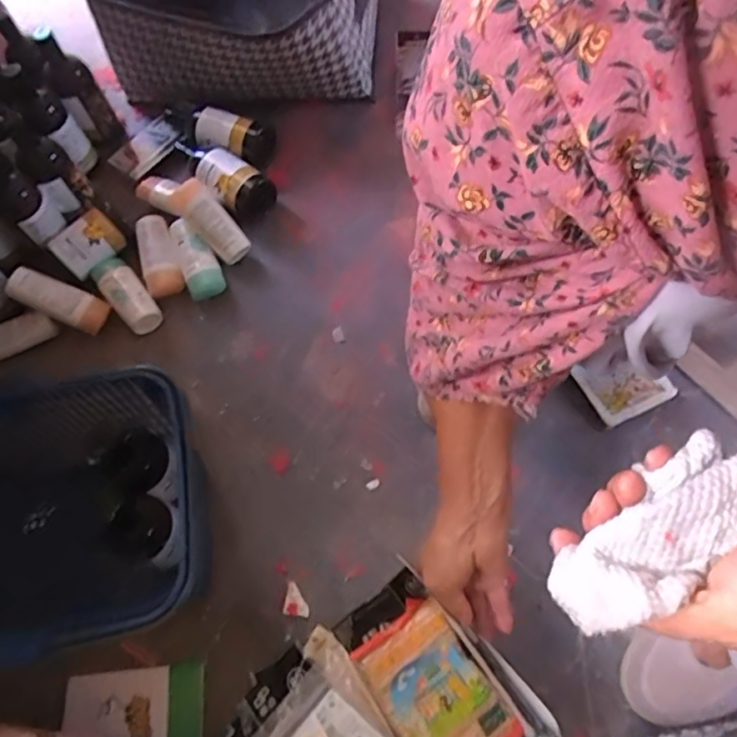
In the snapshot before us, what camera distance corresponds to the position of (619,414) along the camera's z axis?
2.291 ft

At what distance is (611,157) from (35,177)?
812 millimetres

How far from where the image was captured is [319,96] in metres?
0.960

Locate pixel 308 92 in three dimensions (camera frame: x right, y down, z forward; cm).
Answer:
(-9.7, -44.2, 95.1)

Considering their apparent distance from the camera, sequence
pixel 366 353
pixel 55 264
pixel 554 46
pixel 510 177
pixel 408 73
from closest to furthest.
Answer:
pixel 554 46
pixel 510 177
pixel 366 353
pixel 55 264
pixel 408 73

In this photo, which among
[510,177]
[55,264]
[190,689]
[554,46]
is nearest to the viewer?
[554,46]

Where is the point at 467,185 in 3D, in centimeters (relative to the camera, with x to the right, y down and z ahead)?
(4.4, -8.2, 26.6)

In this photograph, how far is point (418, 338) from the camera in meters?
0.422

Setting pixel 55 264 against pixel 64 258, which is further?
pixel 55 264

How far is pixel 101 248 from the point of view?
0.821m

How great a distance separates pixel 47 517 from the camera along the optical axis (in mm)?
697

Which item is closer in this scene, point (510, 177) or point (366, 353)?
point (510, 177)

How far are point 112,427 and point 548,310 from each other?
0.683m

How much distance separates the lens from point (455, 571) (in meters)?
0.478

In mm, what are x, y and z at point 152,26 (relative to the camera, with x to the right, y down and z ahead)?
(-320, -508, 884)

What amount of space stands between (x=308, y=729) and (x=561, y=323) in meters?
0.385

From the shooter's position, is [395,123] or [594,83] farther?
[395,123]

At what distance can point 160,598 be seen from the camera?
497mm

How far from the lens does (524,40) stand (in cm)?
20.1

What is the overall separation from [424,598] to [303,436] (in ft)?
0.826

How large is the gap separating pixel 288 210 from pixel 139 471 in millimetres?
463

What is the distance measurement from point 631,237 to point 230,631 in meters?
0.566

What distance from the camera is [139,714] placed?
1.965ft
